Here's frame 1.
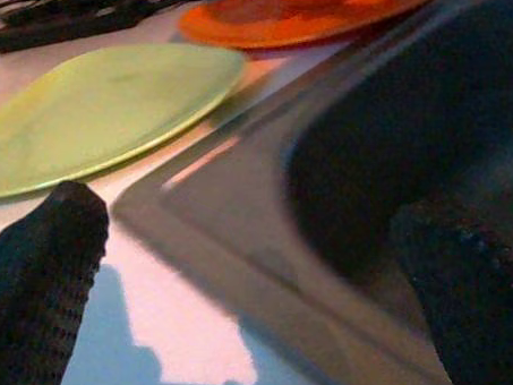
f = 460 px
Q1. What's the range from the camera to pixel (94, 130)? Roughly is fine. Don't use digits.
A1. Three hundred two millimetres

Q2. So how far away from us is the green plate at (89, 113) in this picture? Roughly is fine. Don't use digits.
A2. Three hundred twenty-nine millimetres

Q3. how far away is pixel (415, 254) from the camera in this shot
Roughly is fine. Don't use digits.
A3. Ninety-three millimetres

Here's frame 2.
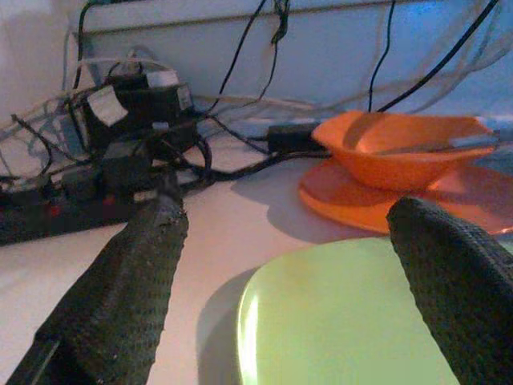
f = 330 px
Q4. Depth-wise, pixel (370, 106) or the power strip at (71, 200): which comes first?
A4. The power strip at (71, 200)

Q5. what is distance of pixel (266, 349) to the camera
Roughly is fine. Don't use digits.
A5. One hundred ninety-six millimetres

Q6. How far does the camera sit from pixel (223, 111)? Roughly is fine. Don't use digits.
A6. Five hundred seventy-six millimetres

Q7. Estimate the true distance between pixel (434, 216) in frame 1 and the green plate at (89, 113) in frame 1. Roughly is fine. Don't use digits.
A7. Two hundred ninety-five millimetres

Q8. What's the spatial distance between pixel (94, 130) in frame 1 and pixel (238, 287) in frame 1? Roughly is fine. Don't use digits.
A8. One hundred eighty-two millimetres

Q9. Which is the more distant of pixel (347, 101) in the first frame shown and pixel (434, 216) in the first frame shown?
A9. Pixel (347, 101) in the first frame shown

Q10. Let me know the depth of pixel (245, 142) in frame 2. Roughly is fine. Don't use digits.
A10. Five hundred forty-six millimetres

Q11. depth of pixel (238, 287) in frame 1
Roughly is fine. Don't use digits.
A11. One hundred seventy-four millimetres

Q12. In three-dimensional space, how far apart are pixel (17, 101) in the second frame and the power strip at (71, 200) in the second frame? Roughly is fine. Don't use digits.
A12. Two hundred fifty-four millimetres

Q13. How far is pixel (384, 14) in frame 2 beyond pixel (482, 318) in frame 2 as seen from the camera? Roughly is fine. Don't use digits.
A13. Three hundred eighty millimetres

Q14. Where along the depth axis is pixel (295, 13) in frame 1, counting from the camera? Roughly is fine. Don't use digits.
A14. Three hundred ninety-five millimetres

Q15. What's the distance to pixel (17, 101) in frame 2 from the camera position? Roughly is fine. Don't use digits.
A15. Four hundred eighty-seven millimetres

